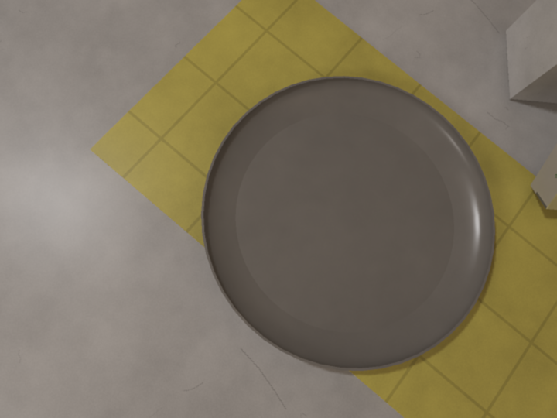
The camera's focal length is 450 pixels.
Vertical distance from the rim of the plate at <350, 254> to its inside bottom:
1.4 centimetres
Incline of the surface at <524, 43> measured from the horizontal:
90°
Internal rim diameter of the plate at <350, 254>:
19.8 centimetres
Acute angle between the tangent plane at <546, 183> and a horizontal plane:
90°
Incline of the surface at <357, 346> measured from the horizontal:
22°
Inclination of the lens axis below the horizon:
77°
